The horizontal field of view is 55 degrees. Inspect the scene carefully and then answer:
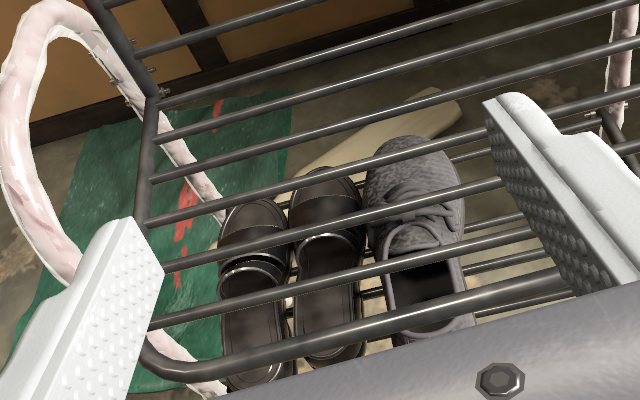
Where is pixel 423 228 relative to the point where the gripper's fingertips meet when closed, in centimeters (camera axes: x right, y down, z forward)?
(9.0, 2.6, 36.2)

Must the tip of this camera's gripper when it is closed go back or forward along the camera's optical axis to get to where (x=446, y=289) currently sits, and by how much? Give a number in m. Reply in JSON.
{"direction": "forward", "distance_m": 0.382}

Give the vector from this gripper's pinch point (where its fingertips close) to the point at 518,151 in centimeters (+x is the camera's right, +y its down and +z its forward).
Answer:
(4.1, -0.8, -3.5)

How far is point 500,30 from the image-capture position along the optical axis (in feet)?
3.586

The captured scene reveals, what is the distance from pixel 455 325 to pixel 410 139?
230 mm

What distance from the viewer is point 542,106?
0.965 metres

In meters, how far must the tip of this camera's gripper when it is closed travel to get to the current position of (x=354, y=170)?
0.288

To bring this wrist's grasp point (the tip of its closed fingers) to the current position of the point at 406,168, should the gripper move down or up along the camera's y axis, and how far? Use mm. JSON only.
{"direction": "up", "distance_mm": 29}

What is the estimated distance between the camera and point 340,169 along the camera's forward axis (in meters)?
0.443

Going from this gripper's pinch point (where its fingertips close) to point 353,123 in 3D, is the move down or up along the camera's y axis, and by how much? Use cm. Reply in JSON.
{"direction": "up", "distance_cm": 5.7}

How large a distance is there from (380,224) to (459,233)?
0.093 meters

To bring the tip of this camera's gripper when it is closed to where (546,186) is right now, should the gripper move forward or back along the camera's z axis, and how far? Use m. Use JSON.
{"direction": "back", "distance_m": 0.049}

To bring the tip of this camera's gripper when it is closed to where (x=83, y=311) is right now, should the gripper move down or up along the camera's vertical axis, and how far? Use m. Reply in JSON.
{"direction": "down", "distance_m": 0.024}

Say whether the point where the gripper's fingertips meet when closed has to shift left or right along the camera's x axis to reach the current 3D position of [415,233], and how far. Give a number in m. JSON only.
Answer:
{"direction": "right", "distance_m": 0.082}

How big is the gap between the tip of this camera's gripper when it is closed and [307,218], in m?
0.445

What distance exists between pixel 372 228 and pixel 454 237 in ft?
0.255

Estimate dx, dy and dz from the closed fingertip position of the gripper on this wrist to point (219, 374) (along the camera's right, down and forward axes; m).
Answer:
(-0.060, 0.109, 0.219)

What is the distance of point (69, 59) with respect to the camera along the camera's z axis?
1123 mm

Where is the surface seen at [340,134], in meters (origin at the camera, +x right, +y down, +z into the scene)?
(0.035, -0.113, 1.055)

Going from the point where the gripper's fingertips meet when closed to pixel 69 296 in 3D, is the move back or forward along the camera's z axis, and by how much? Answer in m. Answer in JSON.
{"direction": "back", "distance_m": 0.027}
